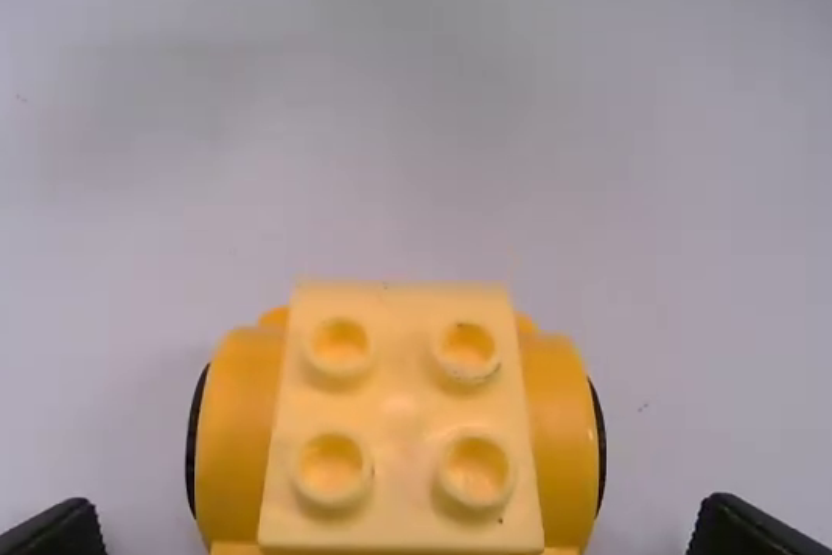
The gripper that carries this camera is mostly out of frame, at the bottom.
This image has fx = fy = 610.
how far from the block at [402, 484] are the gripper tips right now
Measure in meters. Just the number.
0.028

